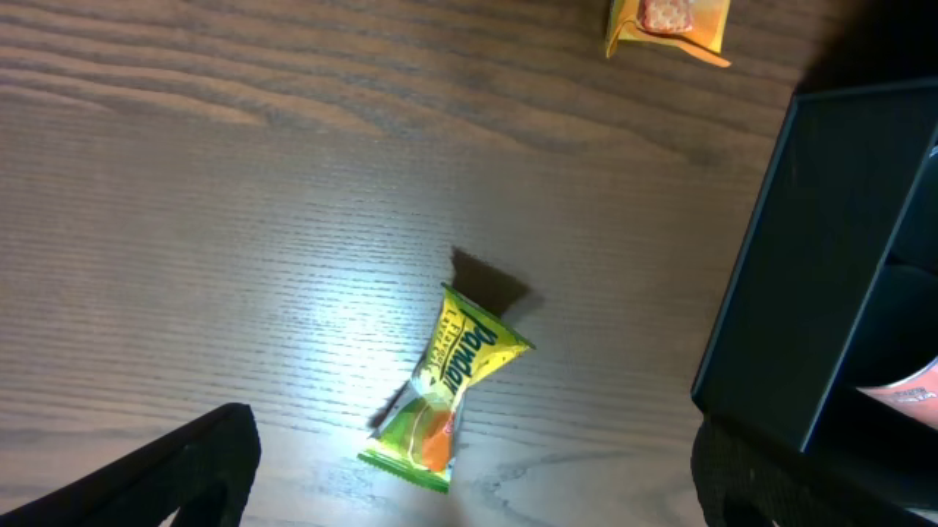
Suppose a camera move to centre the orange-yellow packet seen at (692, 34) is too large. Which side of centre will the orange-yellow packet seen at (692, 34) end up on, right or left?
Left.
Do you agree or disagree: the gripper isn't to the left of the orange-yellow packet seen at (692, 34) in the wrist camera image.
Disagree.
